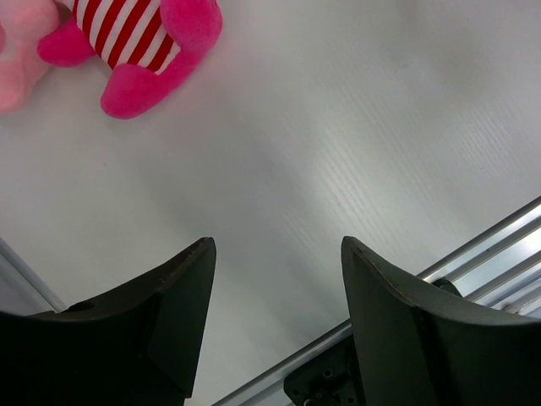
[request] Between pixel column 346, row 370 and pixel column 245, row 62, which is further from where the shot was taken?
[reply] pixel column 346, row 370
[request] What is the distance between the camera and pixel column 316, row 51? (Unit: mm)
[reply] 273
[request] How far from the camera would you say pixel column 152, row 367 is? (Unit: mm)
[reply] 79
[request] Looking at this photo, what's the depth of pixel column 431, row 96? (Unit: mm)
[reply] 277
